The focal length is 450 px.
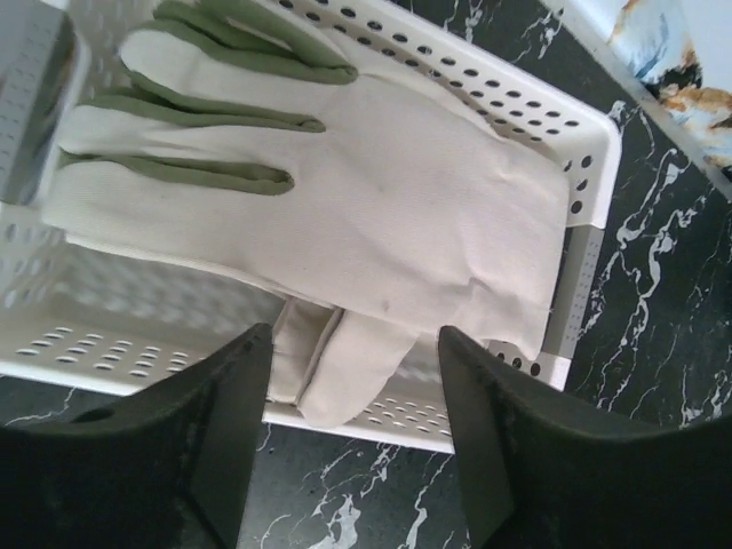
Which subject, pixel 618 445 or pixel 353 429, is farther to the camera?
pixel 353 429

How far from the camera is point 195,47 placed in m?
0.196

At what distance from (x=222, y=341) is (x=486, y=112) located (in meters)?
0.222

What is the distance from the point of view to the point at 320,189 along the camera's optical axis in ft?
0.686

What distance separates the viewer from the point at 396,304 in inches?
8.77

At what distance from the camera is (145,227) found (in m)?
0.188

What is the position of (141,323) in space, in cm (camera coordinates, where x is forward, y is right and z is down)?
(26.2, -12.7, 2.6)

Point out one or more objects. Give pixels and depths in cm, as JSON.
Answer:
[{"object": "top glove", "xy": [343, 206], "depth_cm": 21.2}, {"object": "storage basket", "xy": [538, 126], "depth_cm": 28.4}]

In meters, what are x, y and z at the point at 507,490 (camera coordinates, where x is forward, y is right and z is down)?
(0.079, 0.027, 0.038)

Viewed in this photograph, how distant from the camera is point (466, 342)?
124mm

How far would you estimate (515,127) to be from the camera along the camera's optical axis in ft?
0.963

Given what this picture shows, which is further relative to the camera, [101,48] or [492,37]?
[492,37]

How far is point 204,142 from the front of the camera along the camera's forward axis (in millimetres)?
195

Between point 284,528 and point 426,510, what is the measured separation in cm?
10.5

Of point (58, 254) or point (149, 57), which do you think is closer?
point (149, 57)

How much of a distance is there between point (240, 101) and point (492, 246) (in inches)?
5.77

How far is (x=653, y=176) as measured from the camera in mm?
386

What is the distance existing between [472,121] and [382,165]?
0.202 feet
